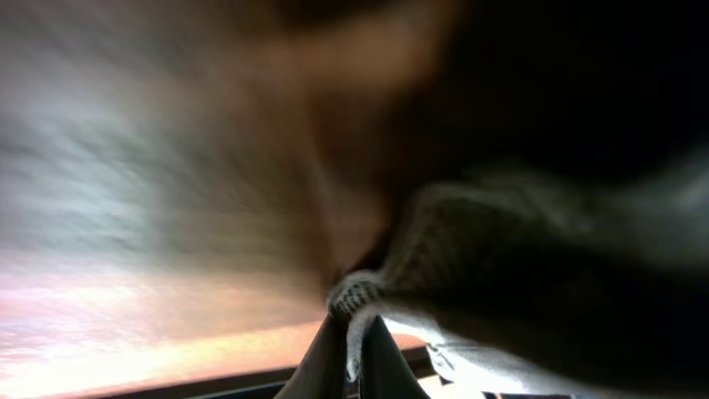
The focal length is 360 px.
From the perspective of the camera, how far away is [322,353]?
68mm

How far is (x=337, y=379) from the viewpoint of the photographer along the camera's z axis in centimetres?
6.0

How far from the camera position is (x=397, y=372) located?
2.43 inches

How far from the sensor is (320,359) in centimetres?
6.6

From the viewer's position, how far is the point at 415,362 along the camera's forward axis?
0.824 feet
